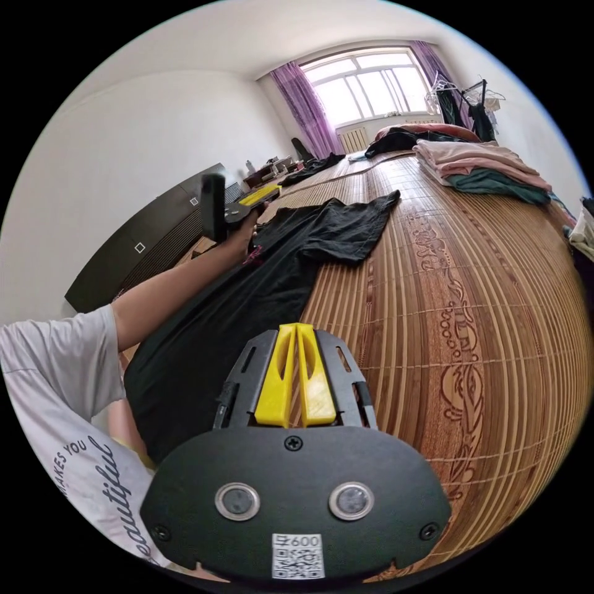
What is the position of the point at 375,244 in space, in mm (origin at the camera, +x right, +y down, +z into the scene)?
(149, -112, 301)

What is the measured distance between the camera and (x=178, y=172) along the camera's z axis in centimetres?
145.8

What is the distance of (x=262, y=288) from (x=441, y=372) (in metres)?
0.355

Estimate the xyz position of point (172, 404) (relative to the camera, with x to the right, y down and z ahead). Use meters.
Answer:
(-0.272, 0.221, 0.292)

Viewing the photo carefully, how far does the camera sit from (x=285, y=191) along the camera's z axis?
1006 millimetres

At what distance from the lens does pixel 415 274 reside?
0.688 feet

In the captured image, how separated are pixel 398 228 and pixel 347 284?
16.3 cm

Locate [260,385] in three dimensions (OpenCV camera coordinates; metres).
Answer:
(-0.015, 0.035, 0.070)

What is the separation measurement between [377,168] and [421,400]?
86.8cm

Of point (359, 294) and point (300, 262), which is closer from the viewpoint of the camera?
point (359, 294)

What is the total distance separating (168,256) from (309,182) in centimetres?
151.6

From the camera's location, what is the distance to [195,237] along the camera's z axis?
169.5cm

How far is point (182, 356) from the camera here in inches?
14.97

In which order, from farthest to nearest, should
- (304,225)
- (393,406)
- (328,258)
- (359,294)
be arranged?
(304,225), (328,258), (359,294), (393,406)

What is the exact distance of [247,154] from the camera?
7.615 ft

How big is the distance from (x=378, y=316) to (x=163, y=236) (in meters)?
2.020

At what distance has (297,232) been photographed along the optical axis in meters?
0.495

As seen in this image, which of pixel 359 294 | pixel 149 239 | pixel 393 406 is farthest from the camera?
pixel 149 239

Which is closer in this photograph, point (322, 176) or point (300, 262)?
point (300, 262)

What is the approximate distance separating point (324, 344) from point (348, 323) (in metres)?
0.150

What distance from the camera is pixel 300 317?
11.58 inches

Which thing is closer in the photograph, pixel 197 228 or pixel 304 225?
pixel 304 225

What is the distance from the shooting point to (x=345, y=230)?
1.255ft
